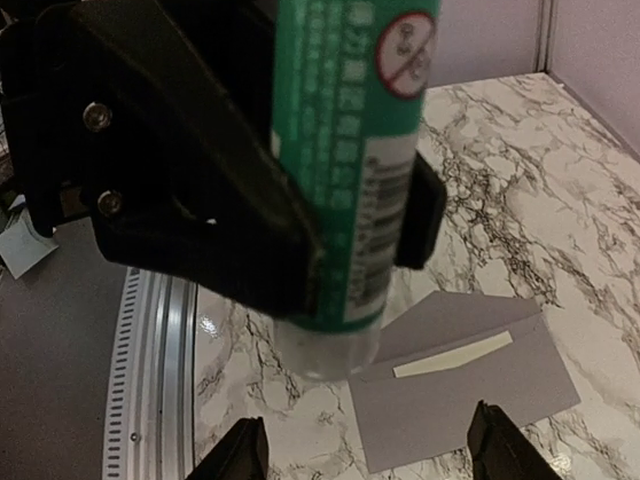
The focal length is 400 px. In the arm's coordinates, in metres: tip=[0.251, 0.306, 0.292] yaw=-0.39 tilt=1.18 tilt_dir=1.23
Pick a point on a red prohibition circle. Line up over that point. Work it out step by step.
Red prohibition circle: at (407, 40)
Going straight down, the gripper lands at: (359, 437)
Offset right in the image ≈ 0.016 m
Offset up in the image ≈ 0.017 m
Image right, in the arm's axes = (cos(yaw), sin(yaw)) = (cos(-0.39), sin(-0.39)) = (0.925, -0.380)
Image up, in the arm's axes = (-sin(yaw), cos(yaw)) = (0.380, 0.925)
Move = offset right × image right + offset up × image up = 0.016 × (0.925, -0.380) + 0.017 × (0.380, 0.925) = (0.021, 0.010) m
Goal = tip + move = (0.251, 0.306) + (0.021, 0.010) = (0.272, 0.316) m
Distance to move = √(0.021² + 0.010²) = 0.023 m
Already lined up (within 0.02 m)? 0.023 ≥ 0.02, so no
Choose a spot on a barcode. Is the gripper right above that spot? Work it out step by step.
Barcode: at (382, 211)
Going straight down, the gripper lands at: (359, 437)
Offset right in the image ≈ 0.011 m
Offset up in the image ≈ 0.011 m
Image right, in the arm's axes = (cos(yaw), sin(yaw)) = (cos(-0.39), sin(-0.39)) = (0.925, -0.380)
Image up, in the arm's axes = (-sin(yaw), cos(yaw)) = (0.380, 0.925)
Move = offset right × image right + offset up × image up = 0.011 × (0.925, -0.380) + 0.011 × (0.380, 0.925) = (0.014, 0.006) m
Goal = tip + move = (0.251, 0.306) + (0.014, 0.006) = (0.265, 0.312) m
Distance to move = √(0.014² + 0.006²) = 0.015 m
Lined up (within 0.02 m)? 0.015 < 0.02, so yes
